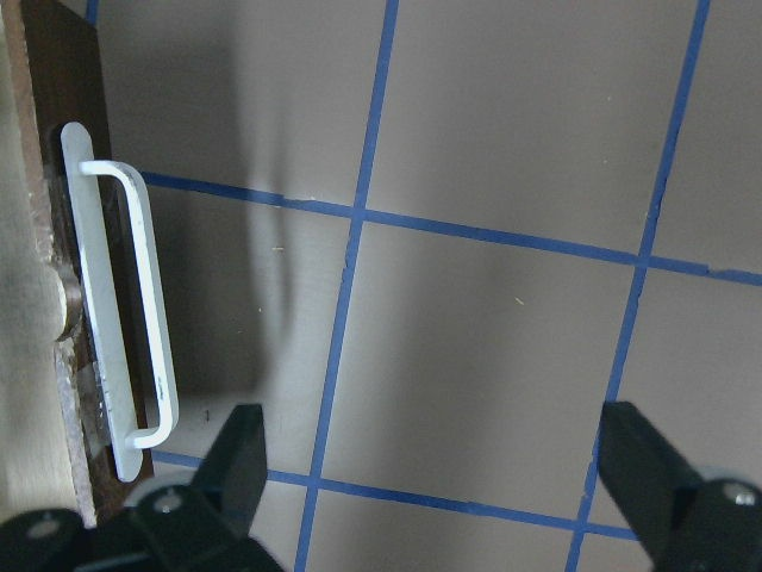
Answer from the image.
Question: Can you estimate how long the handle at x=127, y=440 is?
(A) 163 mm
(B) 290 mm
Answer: A

